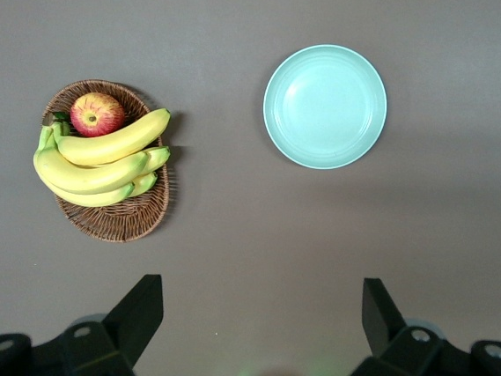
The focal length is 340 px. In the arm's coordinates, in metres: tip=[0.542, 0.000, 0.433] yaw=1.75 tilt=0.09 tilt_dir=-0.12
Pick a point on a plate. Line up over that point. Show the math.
Plate: pixel (326, 103)
Going straight down, the gripper lands at: (285, 161)
Error right in the image ≈ 0.070 m
Error up in the image ≈ 0.097 m
Image right, in the arm's axes = (cos(yaw), sin(yaw)) = (cos(1.75), sin(1.75)) = (-0.178, 0.984)
Image up, in the arm's axes = (-sin(yaw), cos(yaw)) = (-0.984, -0.178)
Move = error right × image right + error up × image up = 0.070 × (-0.178, 0.984) + 0.097 × (-0.984, -0.178) = (-0.108, 0.052) m
Goal = tip + move = (0.542, 0.000) + (-0.108, 0.052) = (0.434, 0.052) m
Distance to move = √((-0.108)² + 0.052²) = 0.120 m
Lined up to begin with (within 0.02 m)? 0.120 ≥ 0.02, so no
